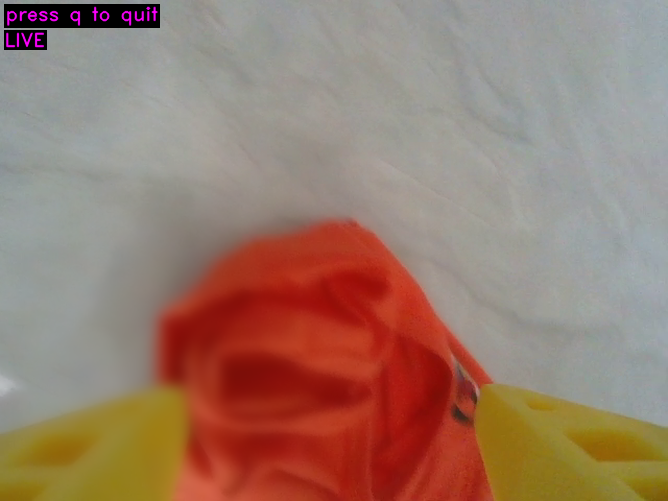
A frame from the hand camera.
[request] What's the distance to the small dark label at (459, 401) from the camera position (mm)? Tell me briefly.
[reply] The small dark label at (459, 401) appears at a camera distance of 260 mm.
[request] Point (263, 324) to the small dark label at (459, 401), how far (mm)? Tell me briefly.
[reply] Point (263, 324) and the small dark label at (459, 401) sit about 153 mm from each other.
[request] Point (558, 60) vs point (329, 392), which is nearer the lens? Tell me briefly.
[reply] Looking at point (558, 60) and point (329, 392), what sits nearer the lens is point (329, 392).
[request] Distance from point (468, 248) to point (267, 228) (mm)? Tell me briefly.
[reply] A straight line from point (267, 228) to point (468, 248) would be 145 mm long.
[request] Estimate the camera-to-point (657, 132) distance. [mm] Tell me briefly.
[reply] The camera is separated from point (657, 132) by 354 mm.
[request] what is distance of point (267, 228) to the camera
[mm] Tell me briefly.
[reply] Point (267, 228) is at a depth of 235 mm.
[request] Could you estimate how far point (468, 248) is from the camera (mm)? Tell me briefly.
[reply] In this image, the depth of point (468, 248) is roughly 290 mm.
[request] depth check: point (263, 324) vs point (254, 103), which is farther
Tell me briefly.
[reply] For point (263, 324) versus point (254, 103), the deeper object is point (254, 103).
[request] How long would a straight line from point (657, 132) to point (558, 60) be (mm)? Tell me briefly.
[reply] Point (657, 132) and point (558, 60) are 130 mm apart.
